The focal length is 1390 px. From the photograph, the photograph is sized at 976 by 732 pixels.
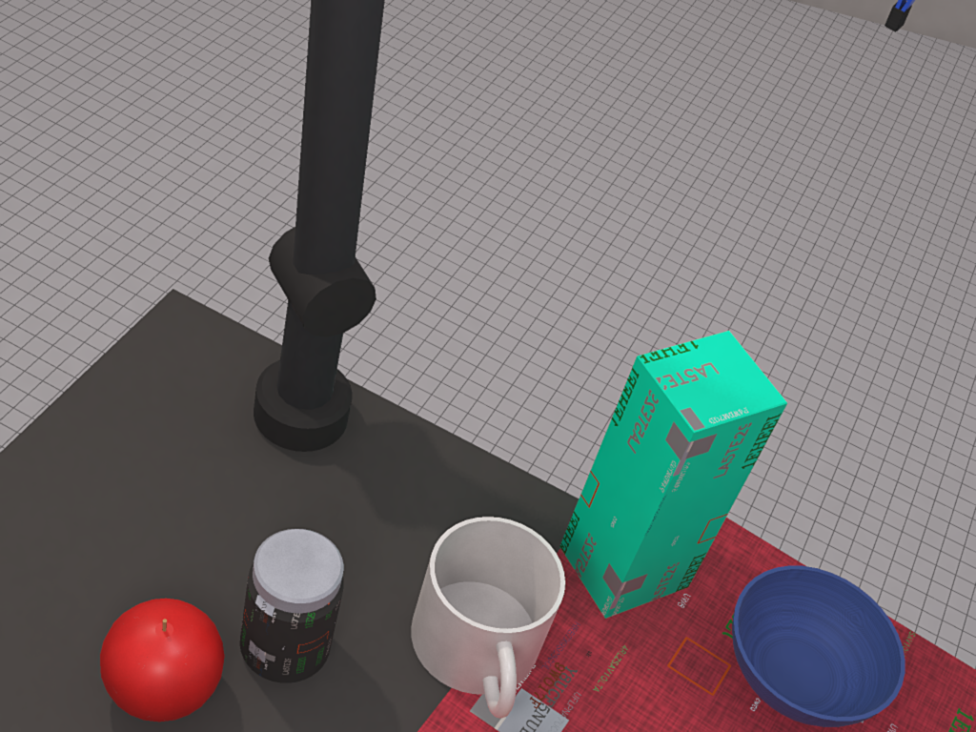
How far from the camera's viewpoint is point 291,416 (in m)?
1.02

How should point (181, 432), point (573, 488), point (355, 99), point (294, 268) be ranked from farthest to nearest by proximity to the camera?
point (573, 488), point (181, 432), point (294, 268), point (355, 99)

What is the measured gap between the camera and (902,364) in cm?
232.3

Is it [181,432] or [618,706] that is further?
[181,432]

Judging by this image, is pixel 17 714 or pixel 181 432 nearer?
pixel 17 714

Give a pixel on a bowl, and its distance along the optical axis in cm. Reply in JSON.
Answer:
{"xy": [817, 647], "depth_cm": 101.1}

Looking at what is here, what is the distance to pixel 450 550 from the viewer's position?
94.5cm

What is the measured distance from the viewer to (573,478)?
2.01 m

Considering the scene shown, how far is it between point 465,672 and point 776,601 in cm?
24.5

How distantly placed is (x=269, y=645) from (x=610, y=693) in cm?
24.0

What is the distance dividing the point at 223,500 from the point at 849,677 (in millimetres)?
466

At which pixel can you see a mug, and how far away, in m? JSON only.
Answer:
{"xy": [490, 593], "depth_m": 0.987}

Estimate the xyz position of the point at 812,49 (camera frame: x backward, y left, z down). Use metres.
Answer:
(-2.947, -0.687, -0.671)

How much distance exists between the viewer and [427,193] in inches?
93.60

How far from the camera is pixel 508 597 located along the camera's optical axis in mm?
988

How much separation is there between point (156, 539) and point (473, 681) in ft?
0.80

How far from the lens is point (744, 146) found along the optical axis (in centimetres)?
265.8

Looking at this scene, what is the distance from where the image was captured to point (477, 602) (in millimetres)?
980

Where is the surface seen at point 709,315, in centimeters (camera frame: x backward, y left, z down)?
(-231.1, -36.8, -8.5)
